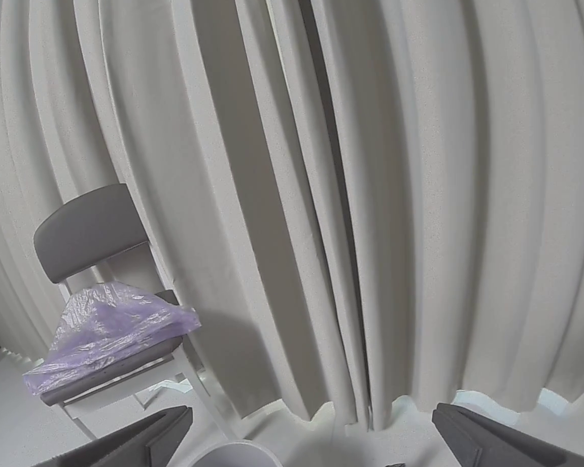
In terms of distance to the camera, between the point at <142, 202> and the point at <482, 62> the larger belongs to the point at <142, 202>.
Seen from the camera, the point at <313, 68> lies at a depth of 38.0 cm.
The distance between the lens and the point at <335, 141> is 42.6 cm.
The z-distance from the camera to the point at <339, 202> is 42.4 cm.
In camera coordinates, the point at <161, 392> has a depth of 91.9 cm.
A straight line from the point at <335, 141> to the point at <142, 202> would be 40.9 cm long.
